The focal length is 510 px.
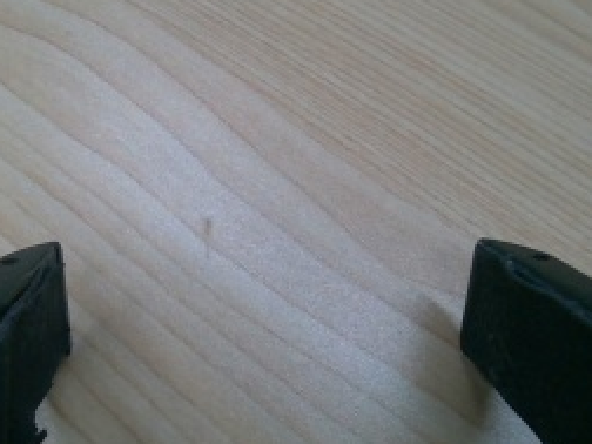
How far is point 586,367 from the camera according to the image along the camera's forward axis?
71mm

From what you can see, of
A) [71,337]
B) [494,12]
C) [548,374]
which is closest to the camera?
[548,374]

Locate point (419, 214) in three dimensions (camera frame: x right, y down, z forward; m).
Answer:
(0.028, -0.002, 0.123)

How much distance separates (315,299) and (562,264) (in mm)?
45

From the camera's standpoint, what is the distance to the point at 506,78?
0.149m

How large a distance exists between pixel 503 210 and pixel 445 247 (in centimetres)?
1.9

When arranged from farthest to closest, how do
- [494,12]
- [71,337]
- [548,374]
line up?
[494,12] → [71,337] → [548,374]

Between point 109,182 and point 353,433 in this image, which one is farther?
point 109,182

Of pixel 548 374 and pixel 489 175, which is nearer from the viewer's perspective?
pixel 548 374

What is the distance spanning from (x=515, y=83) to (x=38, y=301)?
5.26 inches

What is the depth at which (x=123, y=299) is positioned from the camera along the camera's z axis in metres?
0.103

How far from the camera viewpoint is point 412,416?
3.94 inches

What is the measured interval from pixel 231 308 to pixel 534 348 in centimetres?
5.5

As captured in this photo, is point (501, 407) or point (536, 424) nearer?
point (536, 424)

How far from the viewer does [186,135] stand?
127mm

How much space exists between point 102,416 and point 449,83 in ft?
0.394

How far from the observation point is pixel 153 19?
146mm

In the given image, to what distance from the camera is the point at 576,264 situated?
0.401 ft

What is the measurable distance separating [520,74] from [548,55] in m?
0.012

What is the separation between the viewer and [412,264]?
0.382 ft

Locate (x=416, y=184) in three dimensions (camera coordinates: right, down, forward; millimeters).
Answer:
(28, -9, 128)

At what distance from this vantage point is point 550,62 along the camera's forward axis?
0.154 m

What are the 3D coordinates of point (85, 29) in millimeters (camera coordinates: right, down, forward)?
(-60, -56, 141)
